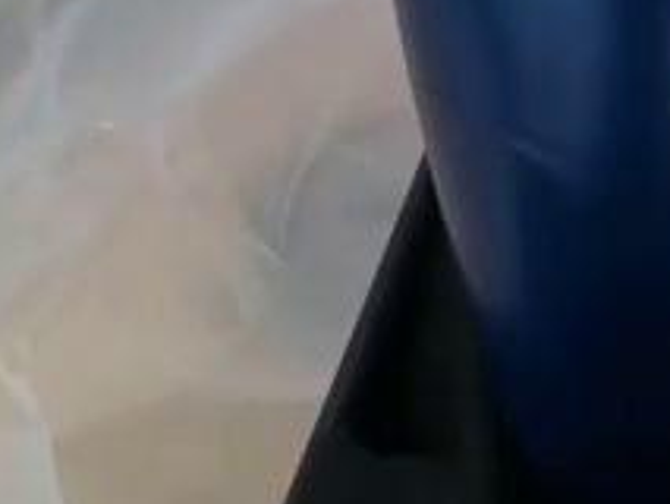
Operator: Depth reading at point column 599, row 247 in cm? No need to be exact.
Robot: I'd say 6 cm.
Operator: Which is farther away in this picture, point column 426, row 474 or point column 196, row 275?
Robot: Looks like point column 196, row 275.
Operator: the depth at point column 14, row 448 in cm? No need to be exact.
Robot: Maybe 16 cm.
